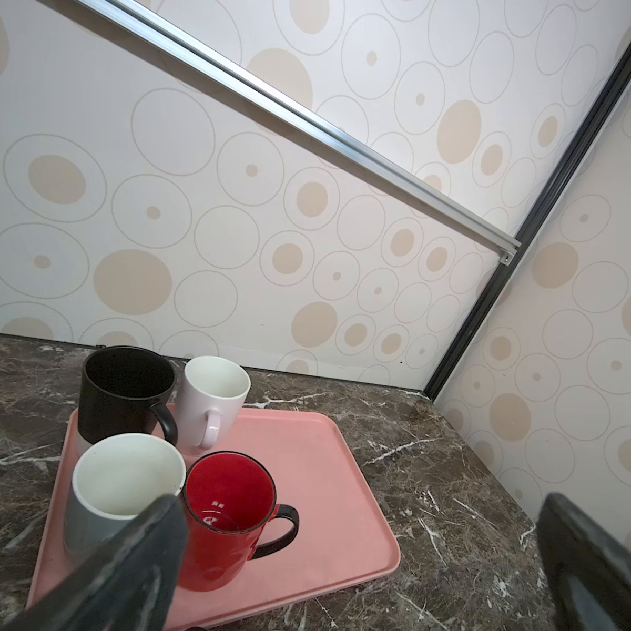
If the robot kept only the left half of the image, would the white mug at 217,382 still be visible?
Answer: Yes.
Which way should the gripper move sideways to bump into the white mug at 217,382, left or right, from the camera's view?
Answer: Left.
